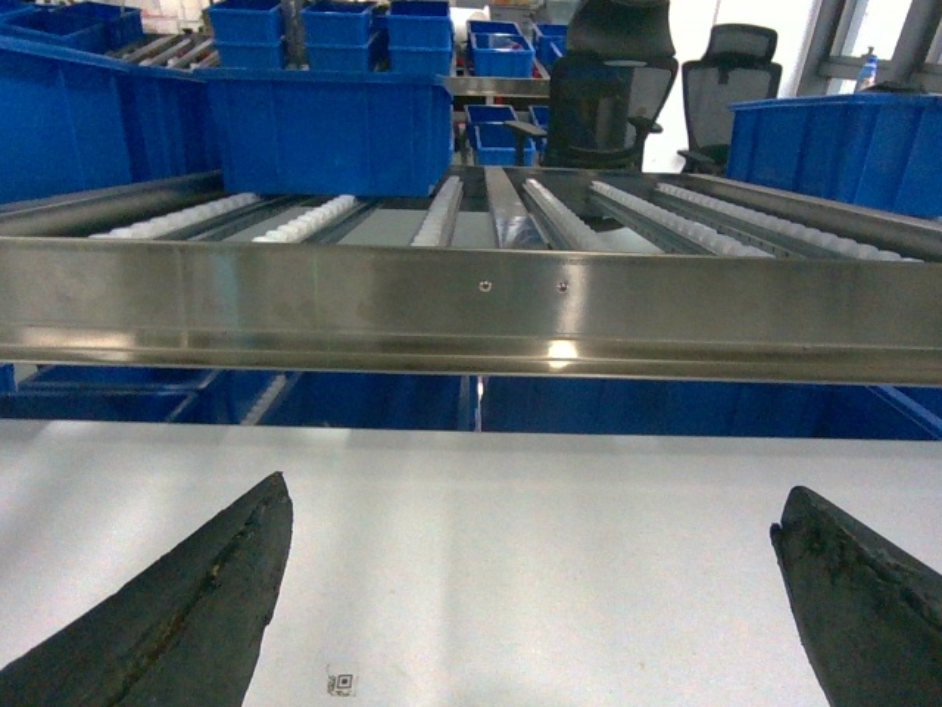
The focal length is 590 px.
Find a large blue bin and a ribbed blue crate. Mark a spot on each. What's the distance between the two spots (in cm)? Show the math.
Large blue bin: at (355, 146), depth ~ 88.4 cm
Ribbed blue crate: at (861, 148), depth ~ 89.8 cm
Offset across the image ~ 77.1 cm
Depth offset = 89.8 - 88.4 = 1.4 cm
Total distance = sqrt(offset across the image**2 + depth offset**2) = sqrt(77.1**2 + 1.4**2) = 77.1 cm
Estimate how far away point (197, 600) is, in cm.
7.1
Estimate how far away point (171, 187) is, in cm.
80.6
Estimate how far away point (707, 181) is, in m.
1.28
